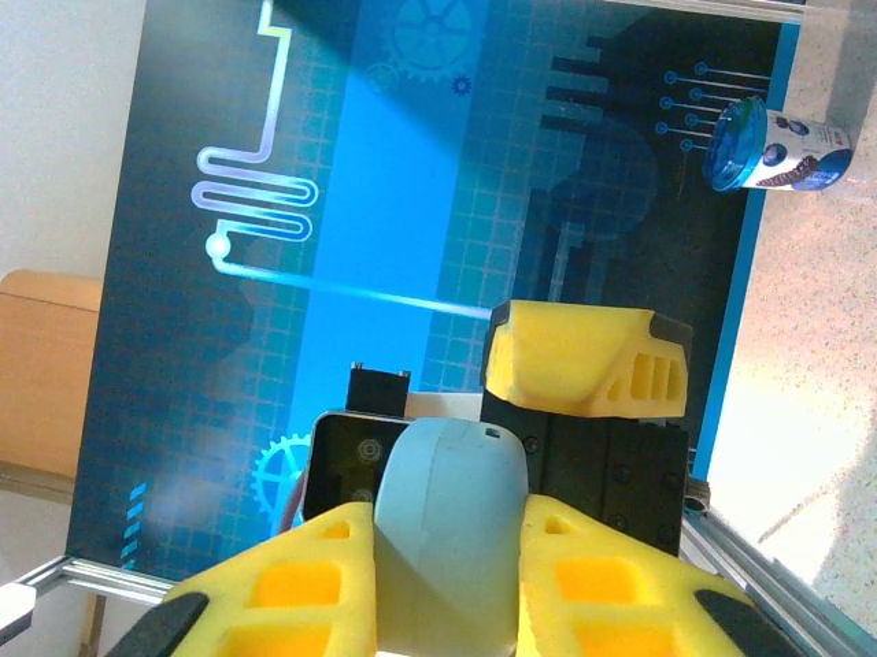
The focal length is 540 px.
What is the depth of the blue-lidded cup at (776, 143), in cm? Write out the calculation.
True size ≈ 7.6 cm
Edges: (776, 111), (778, 189)
Size in pixels = √((778 - 776)² + (189 - 111)²) = 78 px
Distance from the camera = focal length × true size / size in pixels = 540 × 7.6 / 78 = 52.6 cm
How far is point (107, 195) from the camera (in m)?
1.539
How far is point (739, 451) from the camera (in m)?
0.628
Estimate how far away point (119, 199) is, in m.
0.840
